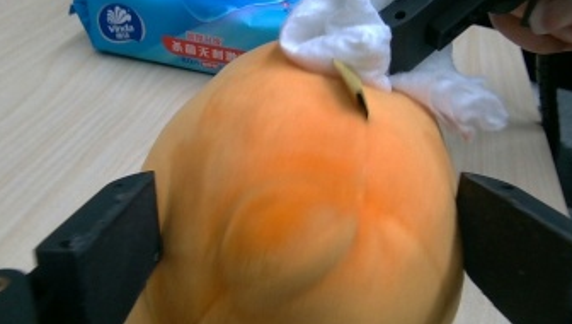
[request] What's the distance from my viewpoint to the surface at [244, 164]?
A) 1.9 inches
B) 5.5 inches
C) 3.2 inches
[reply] C
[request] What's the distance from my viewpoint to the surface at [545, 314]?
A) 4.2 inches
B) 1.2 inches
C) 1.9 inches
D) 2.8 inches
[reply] D
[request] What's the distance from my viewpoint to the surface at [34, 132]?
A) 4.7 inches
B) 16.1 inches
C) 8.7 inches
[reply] C
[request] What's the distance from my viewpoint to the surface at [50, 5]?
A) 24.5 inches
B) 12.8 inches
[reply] B
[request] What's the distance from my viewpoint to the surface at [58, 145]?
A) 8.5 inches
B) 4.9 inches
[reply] A
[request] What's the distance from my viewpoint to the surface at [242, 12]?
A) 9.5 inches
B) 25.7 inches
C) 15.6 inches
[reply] A
